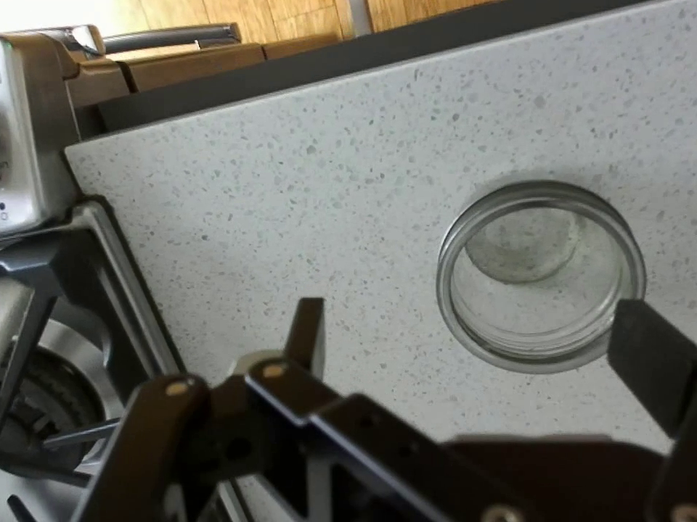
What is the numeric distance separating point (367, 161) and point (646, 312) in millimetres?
177

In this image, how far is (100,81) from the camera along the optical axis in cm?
36.6

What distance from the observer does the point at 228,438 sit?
0.370 feet

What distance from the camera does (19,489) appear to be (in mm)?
485

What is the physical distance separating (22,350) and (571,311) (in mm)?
332

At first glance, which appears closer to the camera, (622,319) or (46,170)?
(622,319)

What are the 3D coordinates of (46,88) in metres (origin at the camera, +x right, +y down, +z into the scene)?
(-0.176, -0.101, 0.317)

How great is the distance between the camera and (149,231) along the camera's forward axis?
13.06 inches

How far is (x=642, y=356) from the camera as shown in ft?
0.456

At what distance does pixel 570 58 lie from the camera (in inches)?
9.85

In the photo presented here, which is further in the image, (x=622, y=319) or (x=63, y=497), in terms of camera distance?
(x=63, y=497)

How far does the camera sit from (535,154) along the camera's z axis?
0.893 feet

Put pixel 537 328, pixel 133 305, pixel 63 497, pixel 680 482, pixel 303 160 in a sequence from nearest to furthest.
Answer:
pixel 680 482 < pixel 303 160 < pixel 537 328 < pixel 133 305 < pixel 63 497

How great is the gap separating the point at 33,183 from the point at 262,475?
0.260 meters

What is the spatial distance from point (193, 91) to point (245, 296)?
0.130 m

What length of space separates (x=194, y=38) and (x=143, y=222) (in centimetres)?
47.9

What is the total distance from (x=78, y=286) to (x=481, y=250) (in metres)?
0.232

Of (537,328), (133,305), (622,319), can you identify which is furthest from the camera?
(133,305)

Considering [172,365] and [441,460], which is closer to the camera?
[441,460]

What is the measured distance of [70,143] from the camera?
1.078 feet

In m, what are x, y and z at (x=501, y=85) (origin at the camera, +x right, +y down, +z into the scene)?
(0.075, -0.087, 0.261)

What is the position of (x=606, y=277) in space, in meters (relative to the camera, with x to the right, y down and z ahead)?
(0.145, 0.009, 0.294)

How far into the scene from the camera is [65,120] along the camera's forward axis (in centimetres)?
32.8
